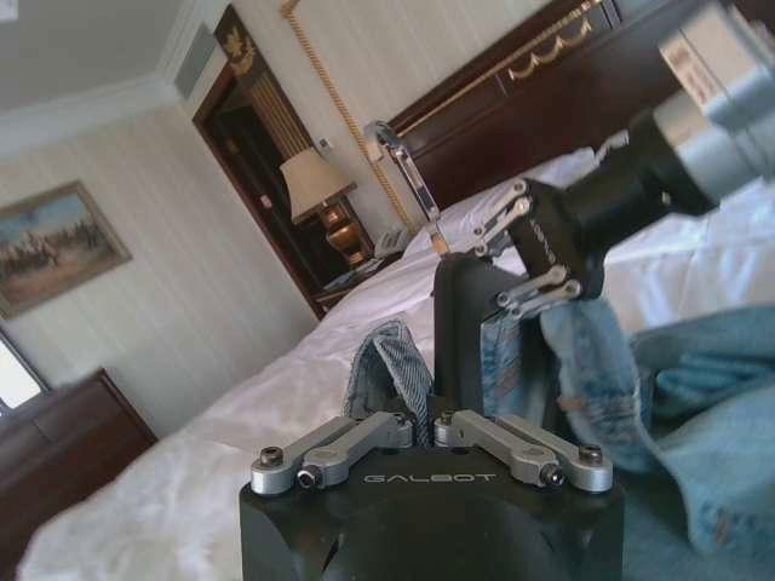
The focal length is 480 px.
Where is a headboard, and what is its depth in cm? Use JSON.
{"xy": [566, 79], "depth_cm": 184.3}
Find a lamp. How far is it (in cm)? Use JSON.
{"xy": [319, 188], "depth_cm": 272.3}
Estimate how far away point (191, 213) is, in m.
3.692
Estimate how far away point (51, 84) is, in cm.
295.8
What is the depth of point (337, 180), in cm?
277.3
